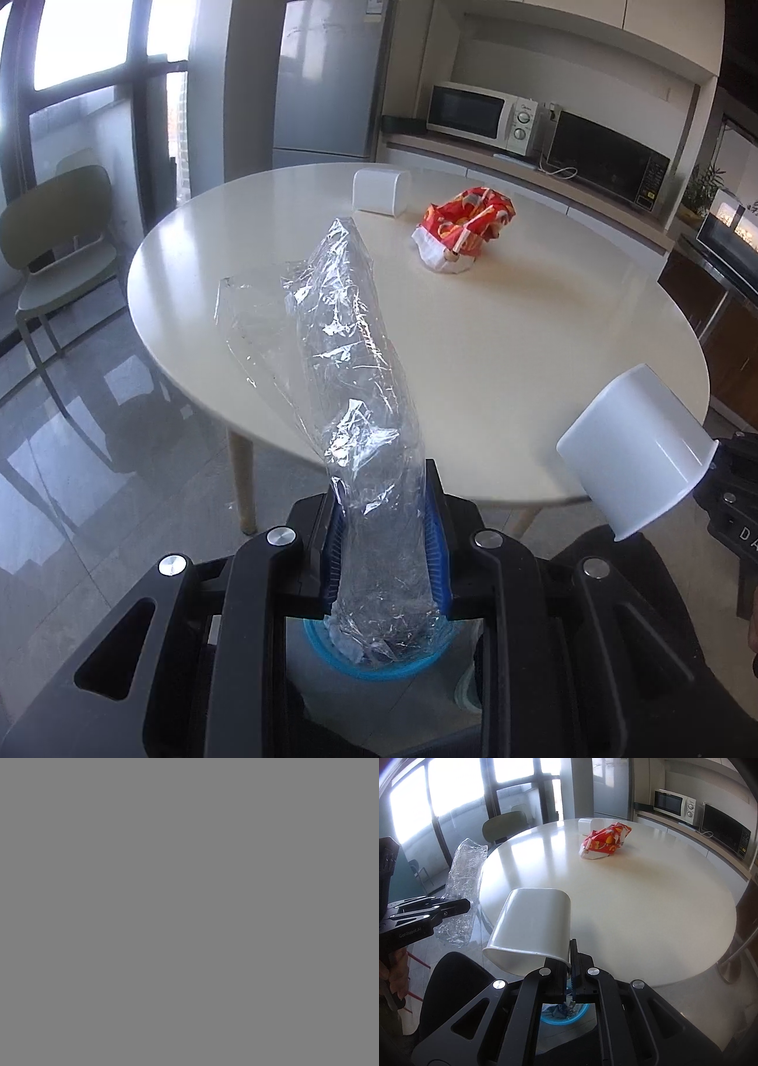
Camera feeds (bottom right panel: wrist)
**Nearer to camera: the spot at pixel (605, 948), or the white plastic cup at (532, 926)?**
The white plastic cup at (532, 926) is nearer the lens.

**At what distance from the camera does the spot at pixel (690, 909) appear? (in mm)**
I'd estimate 184 mm.

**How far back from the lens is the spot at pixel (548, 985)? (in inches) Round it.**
Maybe 3 in.

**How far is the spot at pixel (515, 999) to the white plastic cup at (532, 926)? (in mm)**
About 52 mm apart.

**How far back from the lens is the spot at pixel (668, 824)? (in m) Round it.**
Around 0.85 m.

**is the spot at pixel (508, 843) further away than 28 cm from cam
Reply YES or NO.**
YES

